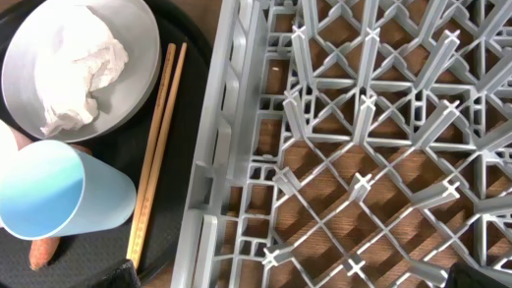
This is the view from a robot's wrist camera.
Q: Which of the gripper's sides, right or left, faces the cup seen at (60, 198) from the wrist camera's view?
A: left
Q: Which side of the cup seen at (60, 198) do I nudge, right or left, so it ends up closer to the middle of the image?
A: left
